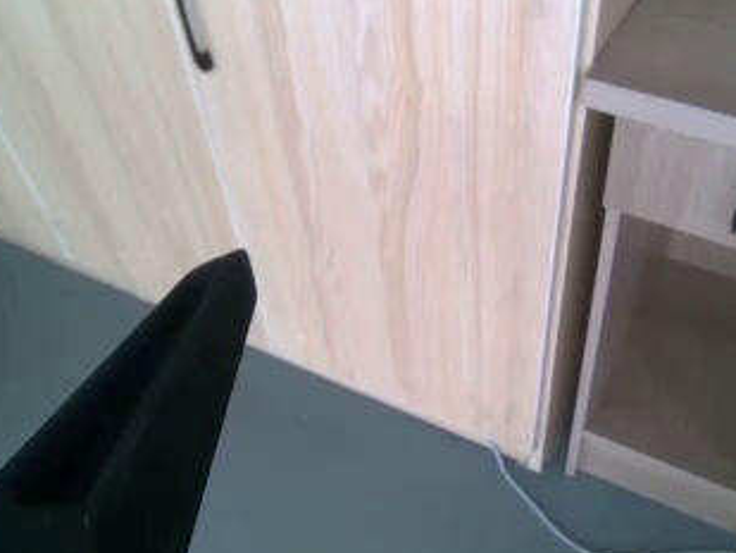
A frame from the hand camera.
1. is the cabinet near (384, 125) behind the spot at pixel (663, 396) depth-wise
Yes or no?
no
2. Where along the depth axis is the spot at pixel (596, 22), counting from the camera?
609 millimeters
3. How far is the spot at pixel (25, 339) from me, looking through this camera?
1326 millimeters
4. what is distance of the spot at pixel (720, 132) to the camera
590 millimeters
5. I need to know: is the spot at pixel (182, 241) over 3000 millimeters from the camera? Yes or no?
no
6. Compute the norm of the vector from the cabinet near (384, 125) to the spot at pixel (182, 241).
443 millimeters
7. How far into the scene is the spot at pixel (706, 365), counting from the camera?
1049 millimeters
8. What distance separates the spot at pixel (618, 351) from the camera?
1038 millimeters
